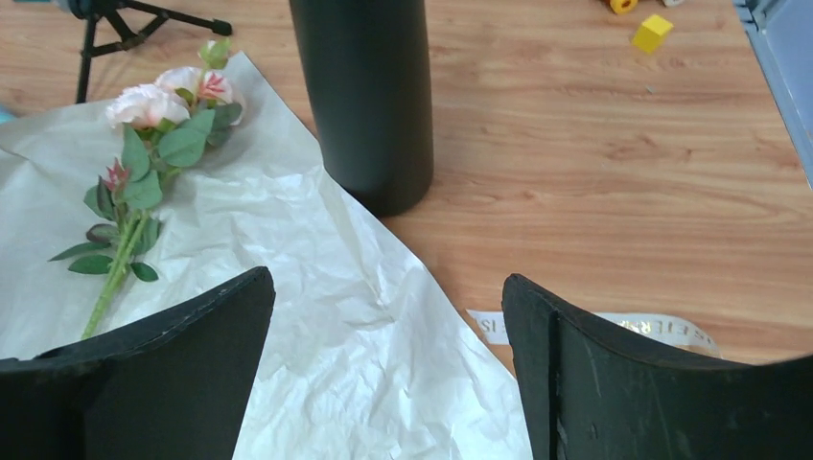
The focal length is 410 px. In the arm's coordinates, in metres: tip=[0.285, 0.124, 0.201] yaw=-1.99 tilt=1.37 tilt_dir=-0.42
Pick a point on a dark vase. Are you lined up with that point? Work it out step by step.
Dark vase: pixel (360, 35)
Where the gripper would land if it went straight down: (402, 362)
Offset right in the image ~ -0.016 m
Offset up in the image ~ 0.142 m
Image right, in the arm's axes = (cos(yaw), sin(yaw)) = (cos(-1.99), sin(-1.99)) = (-0.407, -0.913)
Image up, in the arm's axes = (-sin(yaw), cos(yaw)) = (0.913, -0.407)
Move = offset right * image right + offset up * image up = -0.016 * (-0.407, -0.913) + 0.142 * (0.913, -0.407) = (0.136, -0.043) m
Goal = tip + move = (0.285, 0.124) + (0.136, -0.043) = (0.421, 0.081) m
Distance to move = sqrt(0.136**2 + (-0.043)**2) = 0.143 m
Lined up (within 0.02 m)? 0.143 >= 0.02, so no
